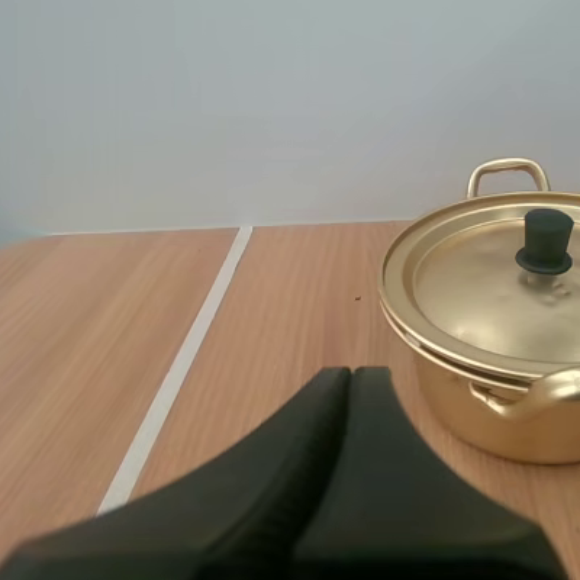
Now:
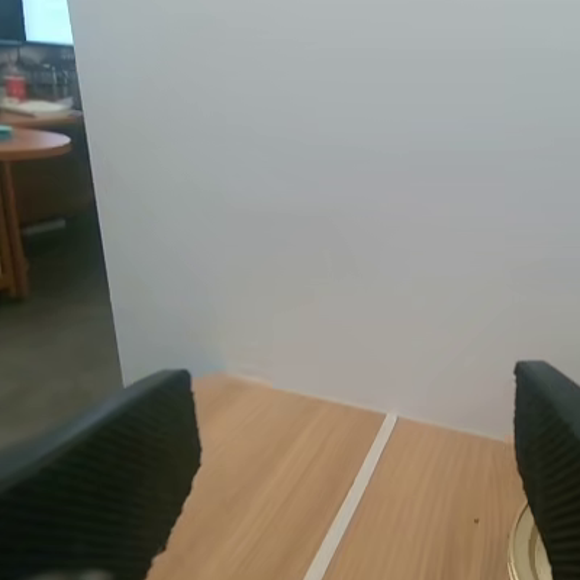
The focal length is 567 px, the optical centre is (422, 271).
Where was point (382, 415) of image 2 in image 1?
[234, 230]
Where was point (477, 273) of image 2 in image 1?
[291, 9]
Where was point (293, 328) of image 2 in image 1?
[90, 149]
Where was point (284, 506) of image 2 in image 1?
[120, 342]
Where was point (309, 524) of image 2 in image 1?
[153, 351]
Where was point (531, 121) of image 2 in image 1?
out of view
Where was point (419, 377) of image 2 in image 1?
[263, 170]
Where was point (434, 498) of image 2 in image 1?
[305, 290]
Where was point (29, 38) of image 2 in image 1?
out of view
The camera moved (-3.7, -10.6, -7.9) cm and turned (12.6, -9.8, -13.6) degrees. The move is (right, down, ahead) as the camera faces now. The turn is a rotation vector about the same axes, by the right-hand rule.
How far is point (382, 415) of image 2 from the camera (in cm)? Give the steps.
Match in image 1: (234, 230)
Lens distortion: small
Without the rotation = (234, 230) rotated by (-12.6, 9.8, 13.6) degrees = (336, 323)
Shift in y = 323 - 415 = -92 px
Pixels from centre = 323 - 271 = 52 px
Depth = (focal length * move down - pixels from centre * move ahead) / shift = (567 * (-10.6) - 52 * (-7.9)) / (-92) = (-6010.2 - (-410.8)) / (-92) = -5599.4 / (-92) = 60.9 cm
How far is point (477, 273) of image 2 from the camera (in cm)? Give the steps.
Match in image 1: (291, 9)
Lens distortion: small
Without the rotation = (291, 9) rotated by (-12.6, 9.8, 13.6) degrees = (441, 140)
Shift in y = 140 - 273 = -133 px
Pixels from centre = 140 - 271 = -131 px
Depth = (focal length * move down - pixels from centre * move ahead) / shift = (567 * (-10.6) - (-131) * (-7.9)) / (-133) = (-6010.2 - 1034.9) / (-133) = -7045.1 / (-133) = 53.0 cm
